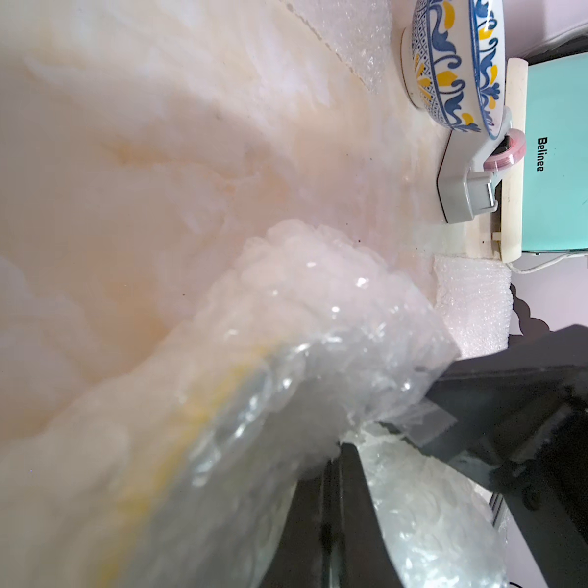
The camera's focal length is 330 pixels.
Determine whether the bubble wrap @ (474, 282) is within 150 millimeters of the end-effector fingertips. No.
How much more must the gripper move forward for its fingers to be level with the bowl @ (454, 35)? ~6.7 inches.
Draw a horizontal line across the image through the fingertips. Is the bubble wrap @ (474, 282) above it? Yes.
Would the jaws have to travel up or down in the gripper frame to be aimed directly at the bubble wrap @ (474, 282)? Down.
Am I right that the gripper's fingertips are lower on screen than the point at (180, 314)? Yes.
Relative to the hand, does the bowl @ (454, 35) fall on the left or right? Right.
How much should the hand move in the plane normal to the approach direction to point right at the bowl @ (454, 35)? 3.0 inches to the right, then 4.9 inches up.
